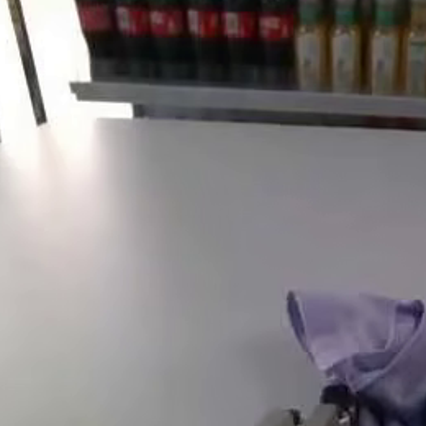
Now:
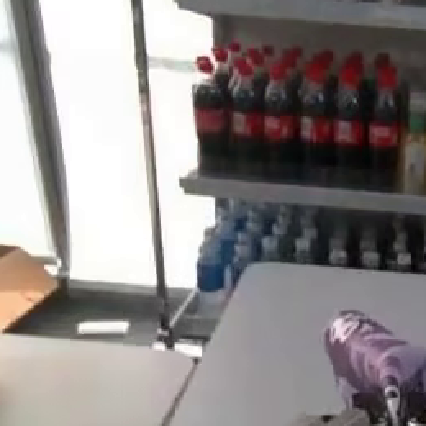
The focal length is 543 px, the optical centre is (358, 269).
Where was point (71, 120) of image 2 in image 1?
out of view
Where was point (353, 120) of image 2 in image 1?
[241, 11]
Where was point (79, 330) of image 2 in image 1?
hidden
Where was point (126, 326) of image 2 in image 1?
hidden
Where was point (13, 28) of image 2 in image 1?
out of view
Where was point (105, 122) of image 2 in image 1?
hidden
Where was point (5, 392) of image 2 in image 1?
out of view
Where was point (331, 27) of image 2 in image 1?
out of view
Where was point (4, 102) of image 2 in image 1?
out of view
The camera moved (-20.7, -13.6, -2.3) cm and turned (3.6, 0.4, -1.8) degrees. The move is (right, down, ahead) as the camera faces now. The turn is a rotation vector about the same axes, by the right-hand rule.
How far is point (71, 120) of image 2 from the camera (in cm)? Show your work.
Match in image 1: out of view, so can't triangulate
Depth ~ 170.9 cm
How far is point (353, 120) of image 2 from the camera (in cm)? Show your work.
Match in image 1: (241, 11)
Lens distortion: small
Without the rotation = (241, 11) rotated by (-3.6, -0.4, 1.8) degrees = (248, 48)
Parallax in x = 248 - 353 = -105 px
Pixels from centre = 248 - 358 = -110 px
Depth = (focal length * move right - pixels from centre * move ahead) / parallax = (543 * (-20.7) - (-110) * (-2.3)) / (-105) = (-11240.1 - 253) / (-105) = -11493.1 / (-105) = 109.5 cm
